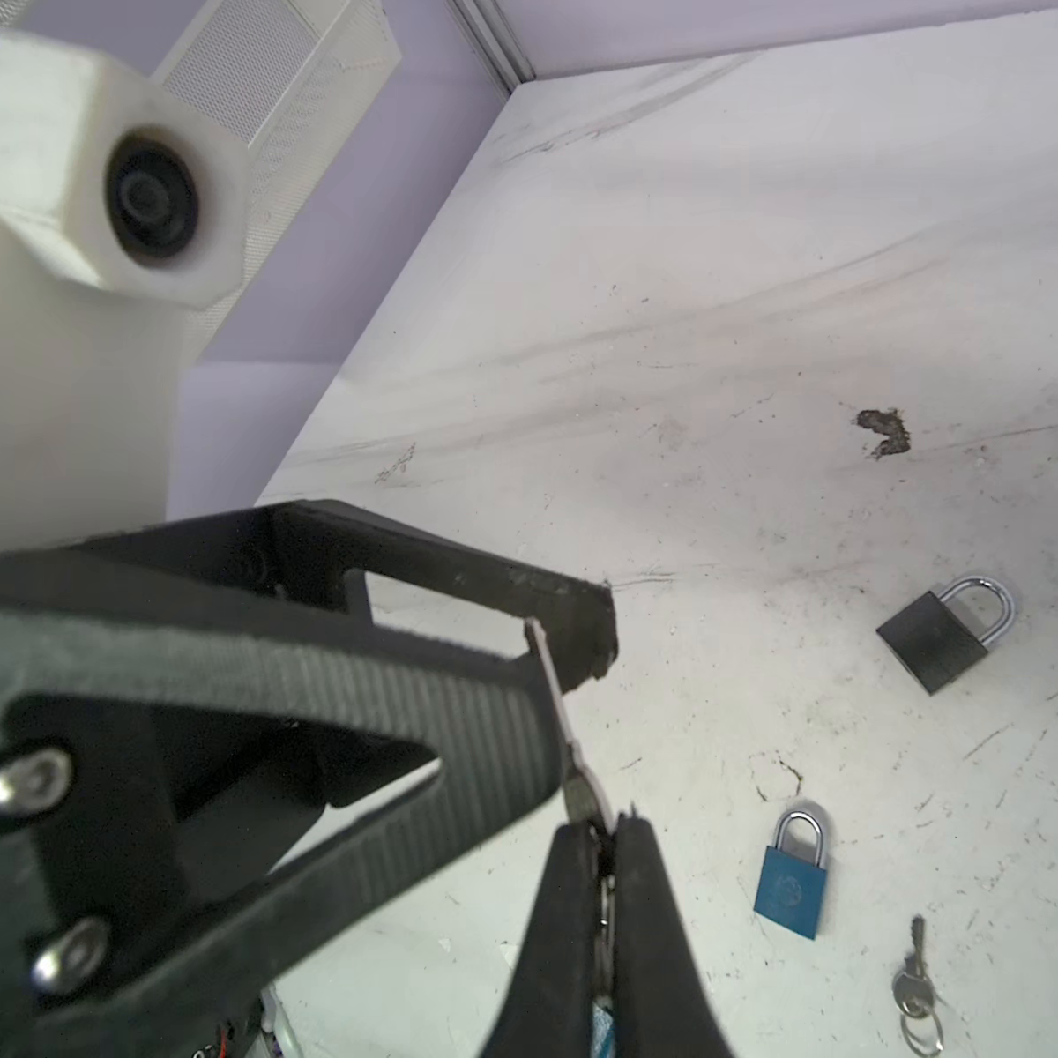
- To set a sponge in the same half of the image as the black padlock at x=934, y=644, should the robot put it in the left or right half?
- right
- After a quarter turn to the left, which edge would the black padlock at x=934, y=644 be closer to, the top or bottom?
- top
- If the image is read out row by row starting from the top, is the black padlock at x=934, y=644 reached before the blue padlock at x=793, y=879?
- yes
- Which of the blue padlock at x=793, y=879 or the black padlock at x=934, y=644 has the larger y coordinate if y increases downward in the image?
- the blue padlock
